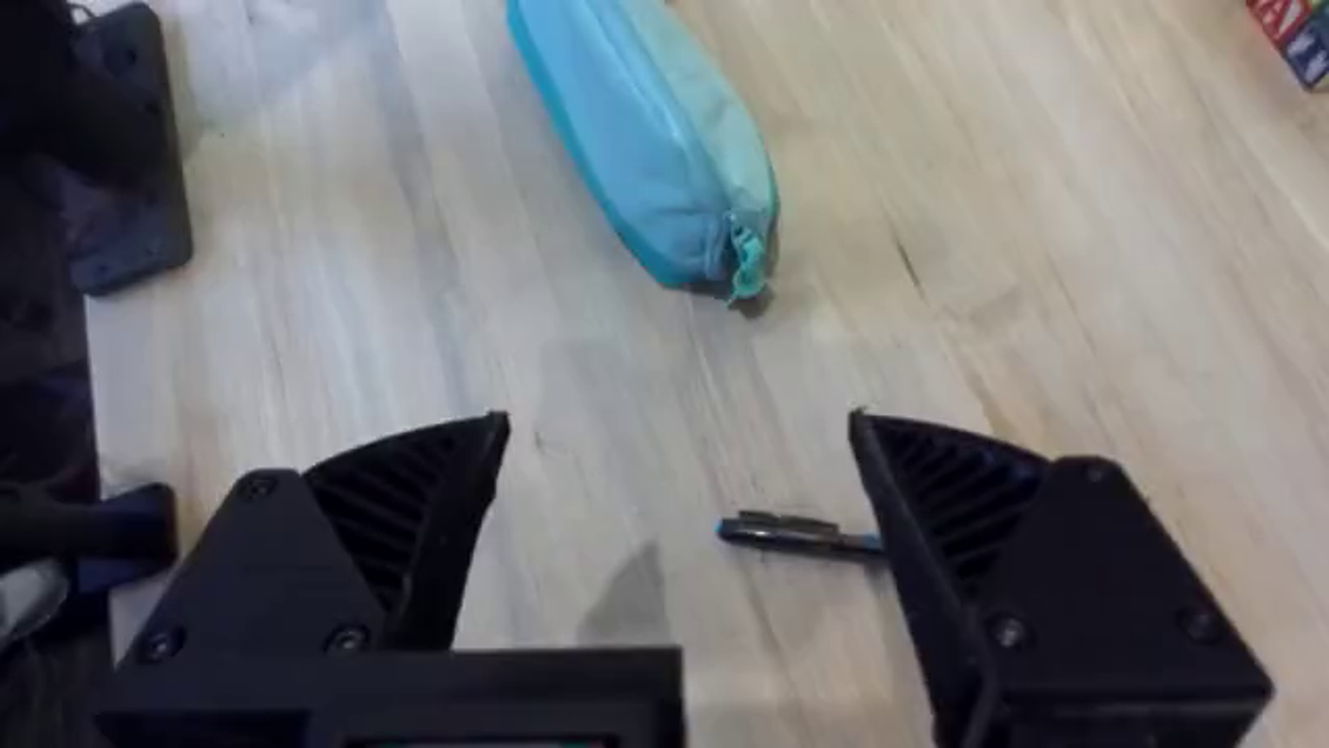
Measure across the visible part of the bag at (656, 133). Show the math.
Real size ≈ 9.1 cm
Endpoints: (584, 177), (733, 87)
Size in the image = √((733 - 584)² + (177 - 87)²) = 174 px
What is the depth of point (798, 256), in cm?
40.3
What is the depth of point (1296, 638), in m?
0.32
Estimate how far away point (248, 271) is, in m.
0.45
